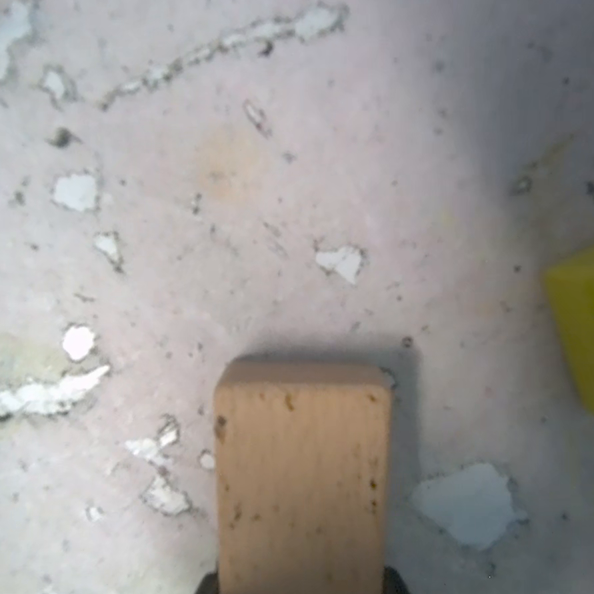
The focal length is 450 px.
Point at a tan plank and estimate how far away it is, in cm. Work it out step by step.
Pixel: (303, 417)
Opposite edges: (218, 539), (383, 543)
Size in the image = √((383 - 218)² + (543 - 539)²) = 165 px
True size ≈ 2.8 cm
Distance from the camera = focal length × true size / size in the image = 450 × 2.8 / 165 = 7.6 cm
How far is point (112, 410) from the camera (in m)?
0.088
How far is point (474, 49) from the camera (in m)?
0.076
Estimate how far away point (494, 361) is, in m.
0.087
